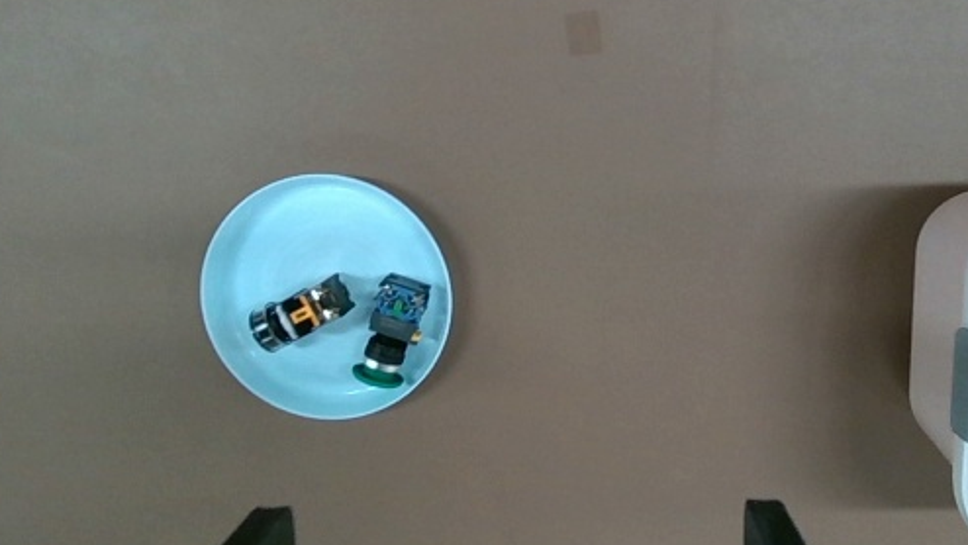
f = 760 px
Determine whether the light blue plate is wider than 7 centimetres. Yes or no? Yes
